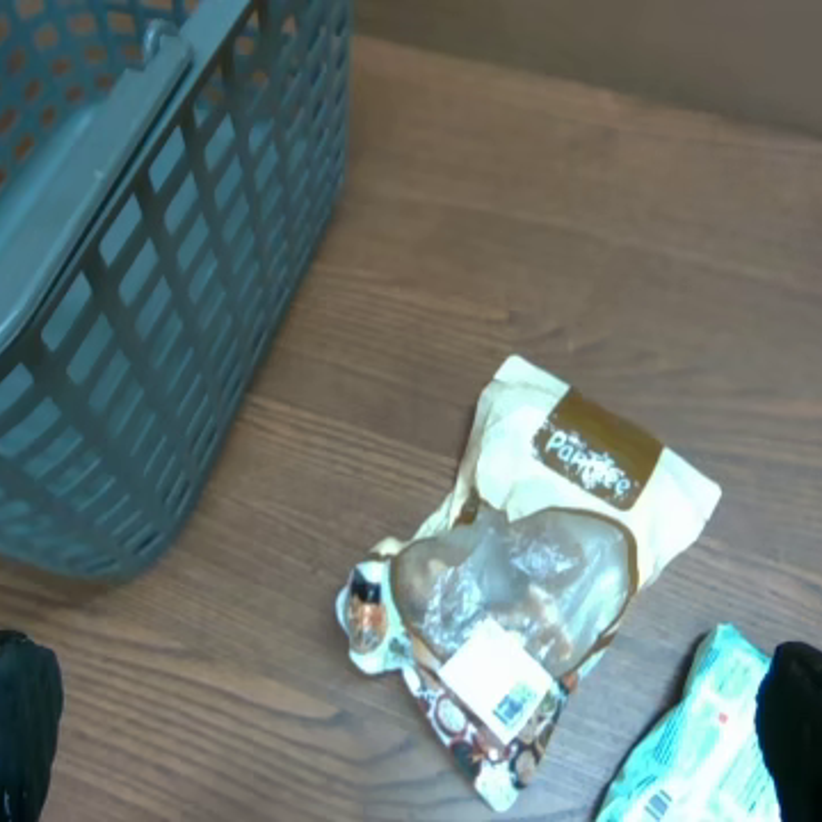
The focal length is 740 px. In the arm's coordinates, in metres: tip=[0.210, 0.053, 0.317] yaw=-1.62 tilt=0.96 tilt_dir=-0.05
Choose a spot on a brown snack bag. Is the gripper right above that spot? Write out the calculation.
Brown snack bag: at (482, 606)
Going straight down, the gripper lands at: (392, 785)
Offset right in the image ~ 0.046 m
Offset up in the image ~ 0.083 m
Image right, in the arm's axes = (cos(yaw), sin(yaw)) = (cos(-1.62), sin(-1.62)) = (-0.049, -0.999)
Image up, in the arm's axes = (-sin(yaw), cos(yaw)) = (0.999, -0.049)
Move = offset right * image right + offset up * image up = 0.046 * (-0.049, -0.999) + 0.083 * (0.999, -0.049) = (0.081, -0.050) m
Goal = tip + move = (0.210, 0.053) + (0.081, -0.050) = (0.291, 0.003) m
Distance to move = sqrt(0.081**2 + (-0.050)**2) = 0.095 m
Lined up (within 0.02 m)? 0.095 >= 0.02, so no
